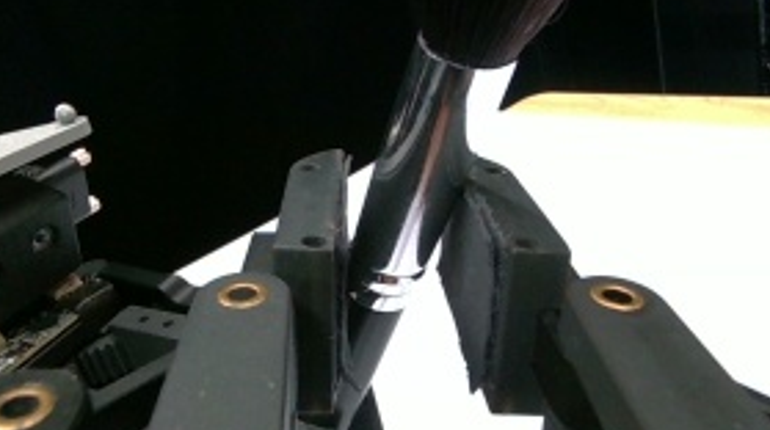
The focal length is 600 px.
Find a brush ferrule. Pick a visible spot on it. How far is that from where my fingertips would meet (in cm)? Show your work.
Where the fingertips would meet: pixel (391, 216), depth ≈ 11.2 cm
Brush ferrule: pixel (423, 161), depth ≈ 8.8 cm
Forward = object depth - fingertip depth = 8.8 - 11.2 = -2.4 cm
Right of the fingertips ≈ 0.3 cm
Down from the fingertips ≈ -1.0 cm
Straight-line distance = √(forward² + right² + down²) = √((-2.4)² + 0.3² + (-1.0)²) = 2.6 cm
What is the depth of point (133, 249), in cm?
106.1
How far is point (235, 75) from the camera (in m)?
1.134
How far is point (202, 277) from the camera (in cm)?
47.4
